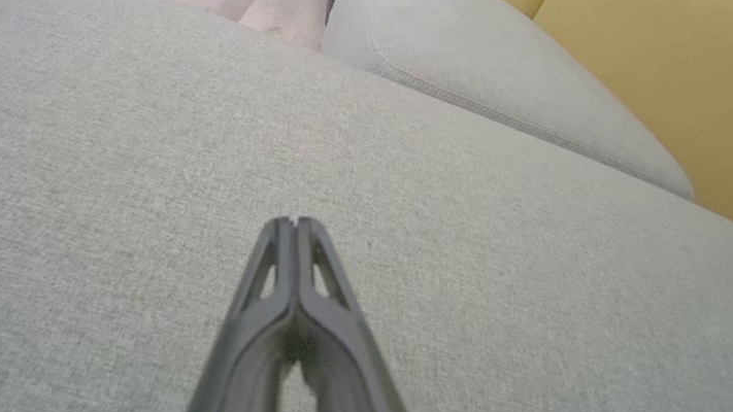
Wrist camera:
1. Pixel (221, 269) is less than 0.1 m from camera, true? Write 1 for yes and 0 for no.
0
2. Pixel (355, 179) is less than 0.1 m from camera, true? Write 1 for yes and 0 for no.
0
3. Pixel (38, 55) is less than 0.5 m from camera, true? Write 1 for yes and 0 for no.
1
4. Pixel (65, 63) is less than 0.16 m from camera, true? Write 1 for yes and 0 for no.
0
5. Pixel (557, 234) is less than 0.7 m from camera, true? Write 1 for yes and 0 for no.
1
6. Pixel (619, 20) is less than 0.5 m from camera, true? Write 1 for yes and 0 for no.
0
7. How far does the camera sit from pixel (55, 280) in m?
0.160 m.
